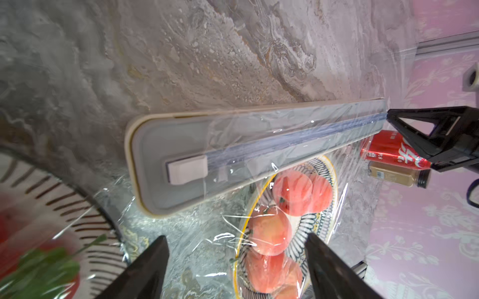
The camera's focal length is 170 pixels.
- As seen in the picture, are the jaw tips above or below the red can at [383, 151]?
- Below
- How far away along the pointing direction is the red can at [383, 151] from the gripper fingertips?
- Around 23.4cm
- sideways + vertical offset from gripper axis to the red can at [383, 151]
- Right by 29.4cm / down by 7.2cm
